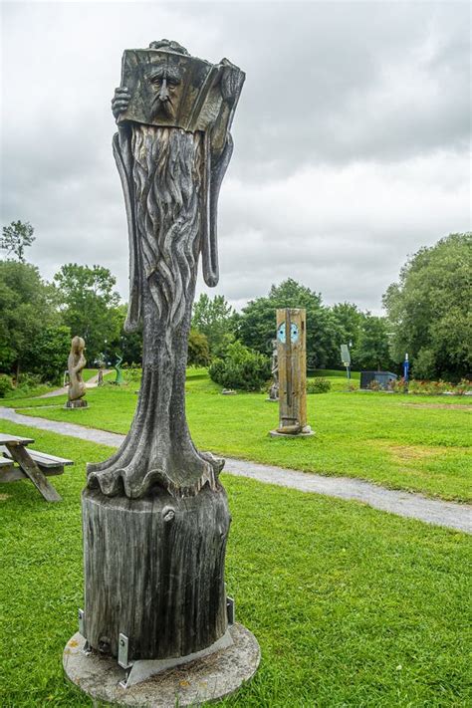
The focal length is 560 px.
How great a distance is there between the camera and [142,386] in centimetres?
303

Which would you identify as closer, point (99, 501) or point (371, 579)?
point (99, 501)

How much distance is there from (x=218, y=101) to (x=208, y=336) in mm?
55751

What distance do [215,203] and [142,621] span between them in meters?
2.26

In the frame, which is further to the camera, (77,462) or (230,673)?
(77,462)

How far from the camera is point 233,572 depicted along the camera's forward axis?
14.2 feet

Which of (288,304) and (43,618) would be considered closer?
(43,618)

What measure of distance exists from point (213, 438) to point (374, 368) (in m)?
37.1

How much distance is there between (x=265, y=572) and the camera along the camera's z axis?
4.34 m

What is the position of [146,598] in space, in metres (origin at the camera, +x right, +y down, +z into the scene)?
(-0.43, 1.18, 2.71)

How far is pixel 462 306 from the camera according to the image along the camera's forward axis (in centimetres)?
2892

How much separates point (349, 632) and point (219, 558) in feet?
3.74

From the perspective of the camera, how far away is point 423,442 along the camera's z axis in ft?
34.4

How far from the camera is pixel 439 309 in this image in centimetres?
2962

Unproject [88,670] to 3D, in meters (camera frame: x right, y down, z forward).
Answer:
(-0.75, 1.61, 2.85)

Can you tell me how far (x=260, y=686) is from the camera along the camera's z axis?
111 inches

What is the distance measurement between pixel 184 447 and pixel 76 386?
15328 mm

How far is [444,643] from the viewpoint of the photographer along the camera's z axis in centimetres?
329

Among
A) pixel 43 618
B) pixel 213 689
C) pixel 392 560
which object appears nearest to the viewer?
pixel 213 689

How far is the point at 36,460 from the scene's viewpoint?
6.62 meters

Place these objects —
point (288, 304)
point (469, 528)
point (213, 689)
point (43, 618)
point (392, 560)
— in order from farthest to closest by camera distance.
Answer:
point (288, 304) → point (469, 528) → point (392, 560) → point (43, 618) → point (213, 689)

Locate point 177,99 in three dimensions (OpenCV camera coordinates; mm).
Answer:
(-310, -1357, 2979)

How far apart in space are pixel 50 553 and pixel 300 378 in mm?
6868
